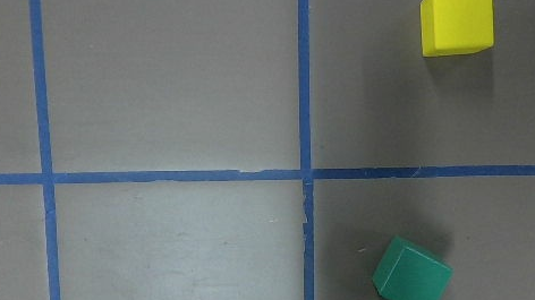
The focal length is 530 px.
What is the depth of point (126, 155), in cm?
48.5
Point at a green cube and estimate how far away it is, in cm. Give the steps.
Location: (412, 276)
Opposite edges: (380, 261), (442, 292)
Apparent size = √((442 - 380)² + (292 - 261)²) = 69 px
Actual size ≈ 6.0 cm
Distance from the camera = focal length · actual size / apparent size = 530 · 6.0 / 69 = 46.1 cm
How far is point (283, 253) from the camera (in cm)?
50.0
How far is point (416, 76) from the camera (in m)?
0.49
